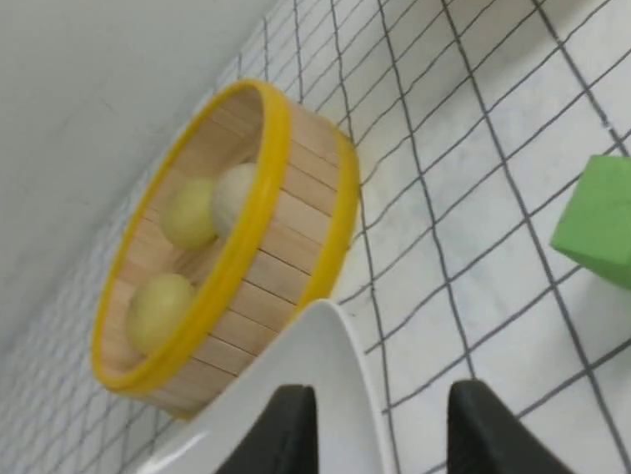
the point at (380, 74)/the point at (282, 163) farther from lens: point at (380, 74)
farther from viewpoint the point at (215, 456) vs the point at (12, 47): point at (12, 47)
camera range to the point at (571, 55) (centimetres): 35.6
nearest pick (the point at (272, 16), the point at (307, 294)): point at (307, 294)
